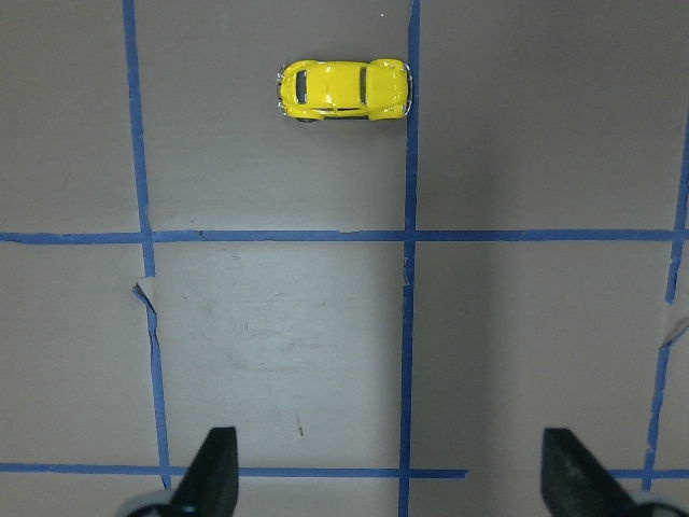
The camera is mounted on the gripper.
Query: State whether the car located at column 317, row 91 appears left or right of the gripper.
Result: Left.
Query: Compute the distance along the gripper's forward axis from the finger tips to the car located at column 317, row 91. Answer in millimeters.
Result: Roughly 264 mm.
